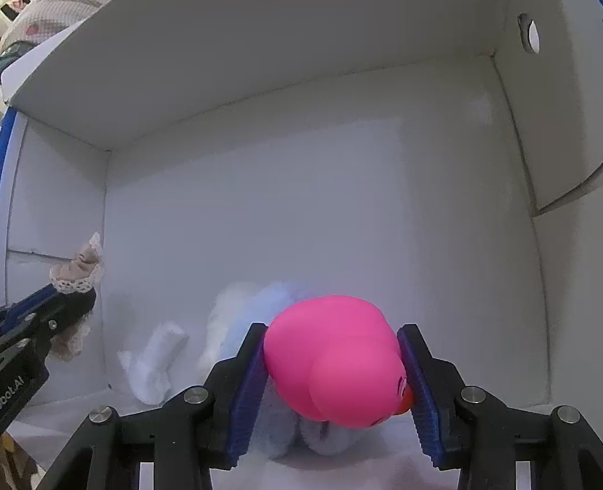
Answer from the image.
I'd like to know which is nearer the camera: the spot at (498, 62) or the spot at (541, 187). The spot at (541, 187)
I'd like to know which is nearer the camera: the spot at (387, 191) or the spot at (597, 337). The spot at (597, 337)
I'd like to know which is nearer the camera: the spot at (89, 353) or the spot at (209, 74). The spot at (209, 74)
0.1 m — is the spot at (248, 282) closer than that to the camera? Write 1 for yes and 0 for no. 0
